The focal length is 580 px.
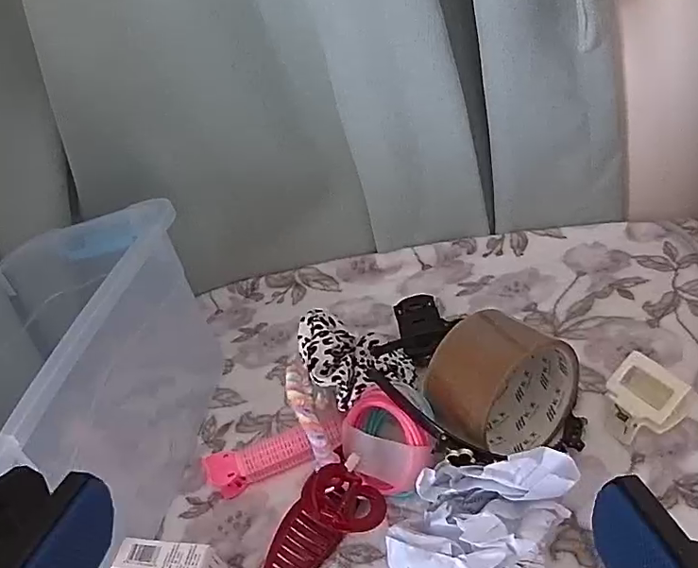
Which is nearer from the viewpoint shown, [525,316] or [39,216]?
[525,316]

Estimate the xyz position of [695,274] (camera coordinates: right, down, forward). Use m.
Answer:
(0.284, -0.010, 0.416)

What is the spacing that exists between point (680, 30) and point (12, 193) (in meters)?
0.618

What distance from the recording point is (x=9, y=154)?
1.531ft

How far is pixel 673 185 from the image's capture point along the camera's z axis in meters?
0.482

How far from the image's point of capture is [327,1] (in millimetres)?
385

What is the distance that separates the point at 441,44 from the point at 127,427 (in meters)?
0.352

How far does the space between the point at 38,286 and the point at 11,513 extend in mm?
448

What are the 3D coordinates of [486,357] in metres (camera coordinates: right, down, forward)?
(0.076, 0.040, 0.313)

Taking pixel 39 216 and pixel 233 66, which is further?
pixel 39 216

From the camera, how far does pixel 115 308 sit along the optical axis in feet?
1.171

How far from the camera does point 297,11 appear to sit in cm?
40.9

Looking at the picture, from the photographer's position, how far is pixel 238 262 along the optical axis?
1.908ft

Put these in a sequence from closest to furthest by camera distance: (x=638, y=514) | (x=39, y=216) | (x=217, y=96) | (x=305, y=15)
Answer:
(x=638, y=514)
(x=305, y=15)
(x=217, y=96)
(x=39, y=216)

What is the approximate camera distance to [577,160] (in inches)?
18.55

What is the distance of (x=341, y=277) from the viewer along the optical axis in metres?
0.561

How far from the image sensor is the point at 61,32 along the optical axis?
394 mm

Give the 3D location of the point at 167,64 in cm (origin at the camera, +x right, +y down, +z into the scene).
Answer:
(-14.5, -17.6, 42.6)

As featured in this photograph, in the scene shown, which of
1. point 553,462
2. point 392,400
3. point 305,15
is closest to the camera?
point 553,462

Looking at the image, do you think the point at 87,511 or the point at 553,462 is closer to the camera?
the point at 87,511

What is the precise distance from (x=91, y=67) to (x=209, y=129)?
0.116 metres

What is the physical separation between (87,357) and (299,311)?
25.0 centimetres

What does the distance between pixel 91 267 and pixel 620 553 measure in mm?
502
